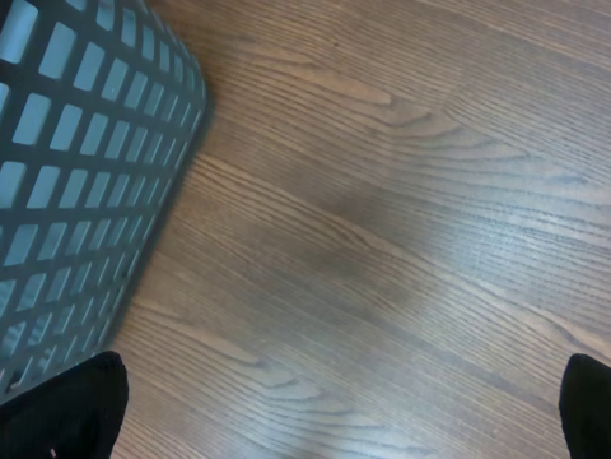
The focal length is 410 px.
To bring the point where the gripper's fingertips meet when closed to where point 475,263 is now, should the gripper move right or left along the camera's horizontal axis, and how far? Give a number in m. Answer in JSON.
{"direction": "right", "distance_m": 0.147}

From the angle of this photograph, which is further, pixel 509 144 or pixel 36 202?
pixel 509 144

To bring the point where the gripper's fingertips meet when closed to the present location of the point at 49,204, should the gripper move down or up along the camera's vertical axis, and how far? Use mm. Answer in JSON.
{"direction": "up", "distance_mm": 50}

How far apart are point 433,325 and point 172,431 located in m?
0.293

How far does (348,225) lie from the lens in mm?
391

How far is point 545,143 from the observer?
1.139 feet

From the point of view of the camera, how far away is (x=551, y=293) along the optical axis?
0.348m

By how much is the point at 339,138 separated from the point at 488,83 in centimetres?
14.3

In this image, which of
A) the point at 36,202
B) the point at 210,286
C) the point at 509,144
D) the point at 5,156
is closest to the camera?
the point at 5,156

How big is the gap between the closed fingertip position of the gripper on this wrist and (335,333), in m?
0.309

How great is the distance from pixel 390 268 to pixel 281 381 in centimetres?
15.6

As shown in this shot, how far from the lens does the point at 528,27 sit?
1.144ft

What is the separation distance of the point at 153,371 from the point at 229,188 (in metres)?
0.209

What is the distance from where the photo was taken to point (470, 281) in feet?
1.197

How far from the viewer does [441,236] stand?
1.215 feet

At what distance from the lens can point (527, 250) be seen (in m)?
0.353

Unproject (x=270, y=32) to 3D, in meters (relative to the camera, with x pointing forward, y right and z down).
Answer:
(0.406, -0.033, -0.191)

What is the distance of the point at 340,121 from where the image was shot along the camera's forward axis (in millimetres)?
391

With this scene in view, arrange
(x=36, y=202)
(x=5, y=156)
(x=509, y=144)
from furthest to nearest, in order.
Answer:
(x=509, y=144) → (x=36, y=202) → (x=5, y=156)

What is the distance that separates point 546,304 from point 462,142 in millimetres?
163

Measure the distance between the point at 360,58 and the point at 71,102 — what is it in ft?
0.812

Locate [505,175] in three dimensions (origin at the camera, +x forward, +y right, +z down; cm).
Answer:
(35.6, 18.0, -4.8)

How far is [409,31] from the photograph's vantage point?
37.4 centimetres

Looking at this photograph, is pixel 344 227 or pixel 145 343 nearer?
pixel 344 227

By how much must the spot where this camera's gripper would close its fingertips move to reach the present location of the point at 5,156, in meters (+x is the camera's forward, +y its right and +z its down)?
(0.132, -0.162, -0.072)

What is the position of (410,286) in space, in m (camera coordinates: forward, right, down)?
(0.378, 0.098, 0.053)

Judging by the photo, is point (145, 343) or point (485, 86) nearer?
point (485, 86)
